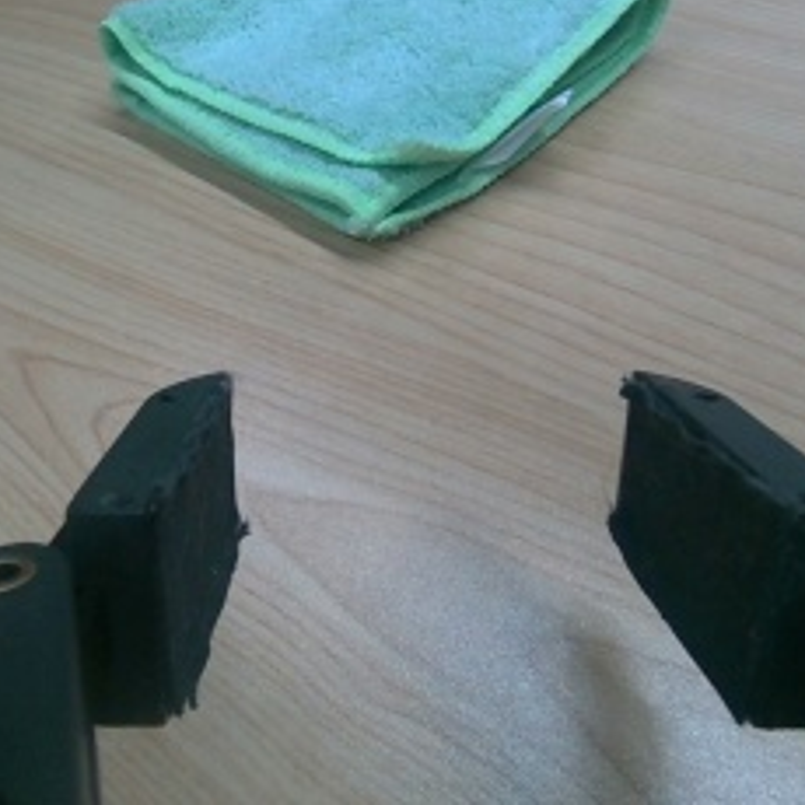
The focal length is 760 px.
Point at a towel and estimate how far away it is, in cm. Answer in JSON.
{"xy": [393, 71], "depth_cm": 20.5}
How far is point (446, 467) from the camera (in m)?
0.144
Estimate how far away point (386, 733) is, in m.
0.115
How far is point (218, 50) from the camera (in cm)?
22.4
